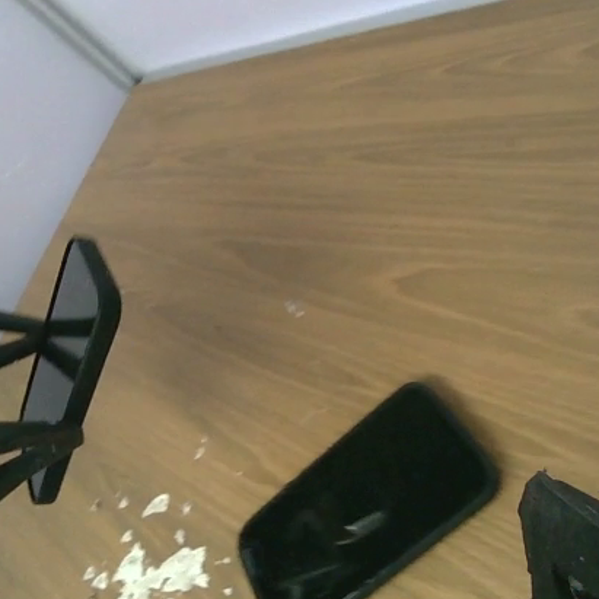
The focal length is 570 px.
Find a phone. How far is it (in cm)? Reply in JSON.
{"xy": [408, 474], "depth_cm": 29.5}
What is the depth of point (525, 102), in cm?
35.5
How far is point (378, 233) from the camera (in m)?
0.389
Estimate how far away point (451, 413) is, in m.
0.296
